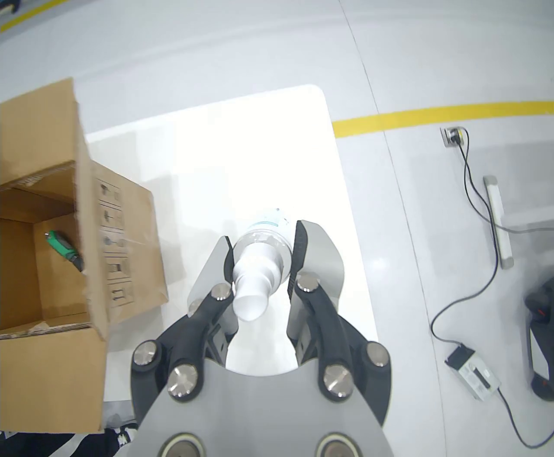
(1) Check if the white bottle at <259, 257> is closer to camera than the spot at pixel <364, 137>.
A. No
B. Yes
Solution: B.
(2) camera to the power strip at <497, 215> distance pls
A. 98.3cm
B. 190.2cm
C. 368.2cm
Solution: A.
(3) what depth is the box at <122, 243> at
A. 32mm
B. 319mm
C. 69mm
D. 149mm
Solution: B.
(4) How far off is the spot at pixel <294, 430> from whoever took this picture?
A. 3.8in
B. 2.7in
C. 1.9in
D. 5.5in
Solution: C.
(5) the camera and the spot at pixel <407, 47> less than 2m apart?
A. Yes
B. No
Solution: A.
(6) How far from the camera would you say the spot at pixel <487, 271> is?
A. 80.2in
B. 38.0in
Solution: B.
